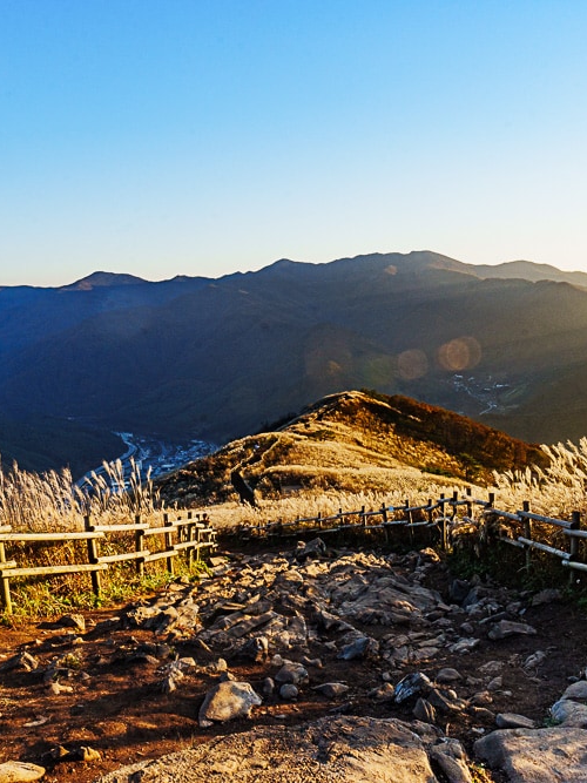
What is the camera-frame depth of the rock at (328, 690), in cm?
519.9
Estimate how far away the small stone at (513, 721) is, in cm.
455.5
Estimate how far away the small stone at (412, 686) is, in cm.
500.8
